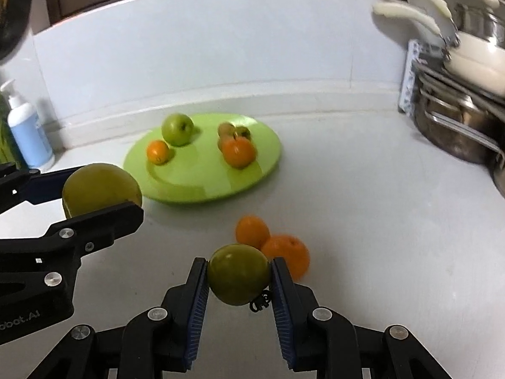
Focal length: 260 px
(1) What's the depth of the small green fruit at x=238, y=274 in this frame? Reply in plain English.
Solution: Looking through the camera, the small green fruit at x=238, y=274 is about 10.5 cm away.
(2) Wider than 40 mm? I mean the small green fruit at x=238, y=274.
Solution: No
